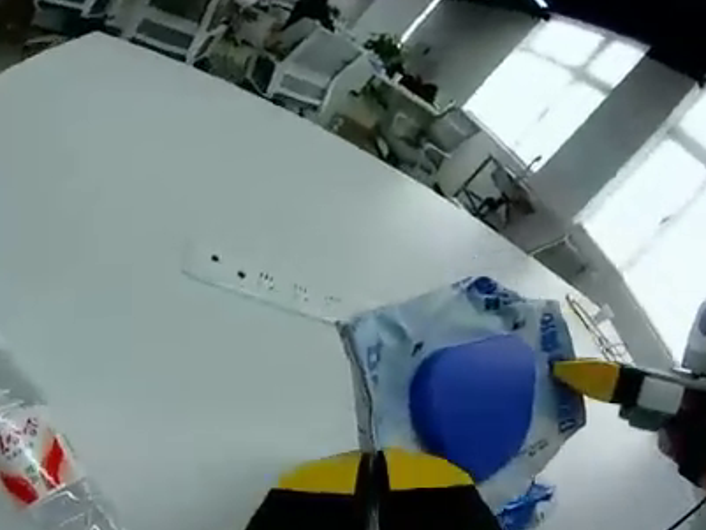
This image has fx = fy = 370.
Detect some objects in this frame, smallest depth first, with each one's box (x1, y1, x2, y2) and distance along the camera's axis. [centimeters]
- white office chair: [246, 26, 366, 111], 205.1 cm
- green potted plant: [364, 33, 405, 77], 294.4 cm
- white office chair: [375, 111, 449, 187], 302.0 cm

